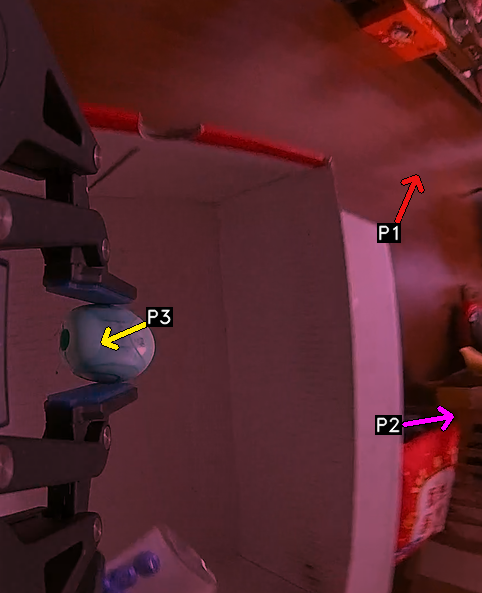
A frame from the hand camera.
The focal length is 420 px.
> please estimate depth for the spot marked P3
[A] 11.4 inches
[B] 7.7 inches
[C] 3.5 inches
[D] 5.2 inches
D
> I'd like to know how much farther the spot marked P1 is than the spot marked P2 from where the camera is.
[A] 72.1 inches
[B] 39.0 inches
B
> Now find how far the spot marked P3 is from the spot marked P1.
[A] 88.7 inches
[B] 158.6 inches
A
